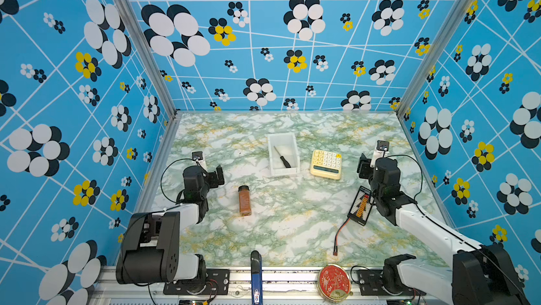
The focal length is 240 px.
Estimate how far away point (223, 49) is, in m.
0.987
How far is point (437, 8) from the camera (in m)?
0.866
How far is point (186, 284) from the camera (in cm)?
68.5
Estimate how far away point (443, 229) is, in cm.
50.2
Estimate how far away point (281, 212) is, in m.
0.900
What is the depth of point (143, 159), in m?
1.020
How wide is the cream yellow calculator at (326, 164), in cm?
12.7
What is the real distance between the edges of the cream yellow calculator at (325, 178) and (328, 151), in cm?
12.1
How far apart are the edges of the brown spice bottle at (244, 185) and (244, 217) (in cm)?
11.8
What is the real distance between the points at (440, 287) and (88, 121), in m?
0.998
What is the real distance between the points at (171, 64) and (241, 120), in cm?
40.5
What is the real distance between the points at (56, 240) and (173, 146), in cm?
54.2
